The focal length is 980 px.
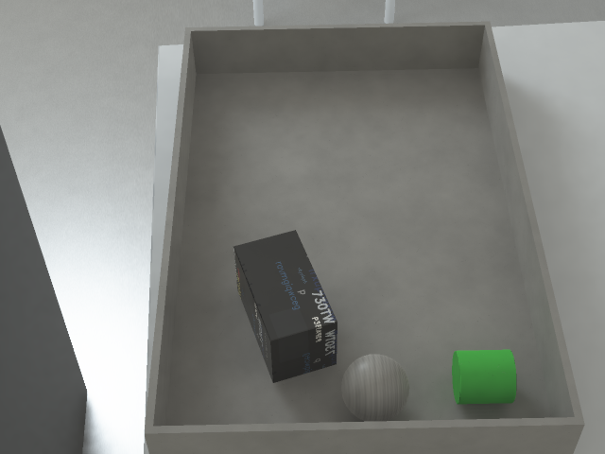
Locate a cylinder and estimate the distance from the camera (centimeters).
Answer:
[484,376], 95.3 centimeters

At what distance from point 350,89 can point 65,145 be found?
1.40m

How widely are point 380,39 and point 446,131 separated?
0.514 feet

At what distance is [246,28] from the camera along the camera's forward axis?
4.214 feet

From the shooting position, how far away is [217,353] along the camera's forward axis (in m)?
1.03

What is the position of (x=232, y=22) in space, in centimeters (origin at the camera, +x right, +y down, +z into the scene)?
(-20.7, -60.0, 287.8)

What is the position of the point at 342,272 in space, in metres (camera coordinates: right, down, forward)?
(0.045, 0.052, 1.103)

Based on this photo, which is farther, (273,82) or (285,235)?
(273,82)

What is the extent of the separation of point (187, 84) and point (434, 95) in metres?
0.33

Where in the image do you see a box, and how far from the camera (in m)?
(285, 305), 0.978 m

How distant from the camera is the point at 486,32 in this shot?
50.21 inches

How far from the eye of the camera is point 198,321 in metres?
1.06

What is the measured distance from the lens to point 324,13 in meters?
2.90

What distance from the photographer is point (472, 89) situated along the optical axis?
51.51 inches

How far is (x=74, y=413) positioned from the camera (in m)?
1.90

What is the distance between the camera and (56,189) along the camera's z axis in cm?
243.5

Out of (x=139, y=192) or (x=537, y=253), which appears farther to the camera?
(x=139, y=192)

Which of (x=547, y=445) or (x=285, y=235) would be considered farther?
(x=285, y=235)

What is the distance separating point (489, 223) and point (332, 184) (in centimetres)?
19.4
